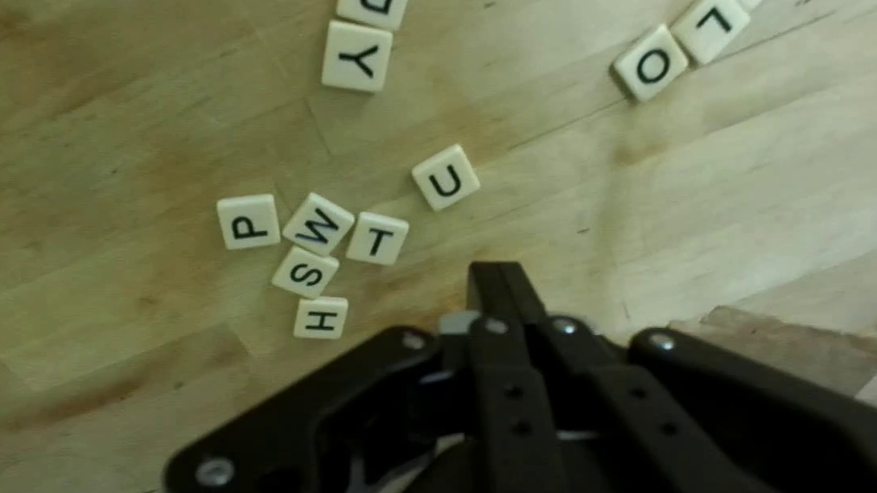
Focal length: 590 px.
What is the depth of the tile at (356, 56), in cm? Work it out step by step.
Physical size ~ 1.9 cm
Opposite edges: (325, 52), (388, 61)
Size in the image = sqrt((388 - 325)**2 + (61 - 52)**2) = 64 px
Depth = focal length * physical size / size in the image = 590 * 1.9 / 64 = 17.5 cm
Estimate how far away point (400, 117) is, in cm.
19.1
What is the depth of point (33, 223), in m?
0.192
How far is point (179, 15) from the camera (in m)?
0.164
